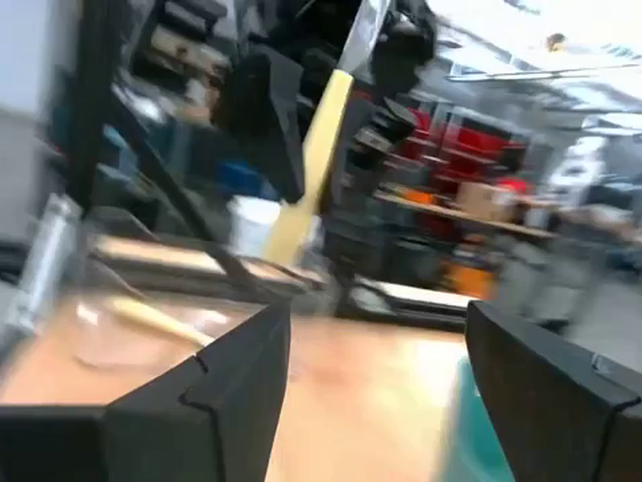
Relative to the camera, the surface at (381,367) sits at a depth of 52.7cm.
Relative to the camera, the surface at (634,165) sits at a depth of 366.1cm.
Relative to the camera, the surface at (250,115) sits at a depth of 24.3cm.
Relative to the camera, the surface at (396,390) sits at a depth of 48.9cm.
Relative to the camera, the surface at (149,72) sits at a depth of 23.2cm.
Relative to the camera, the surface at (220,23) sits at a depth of 22.4cm.
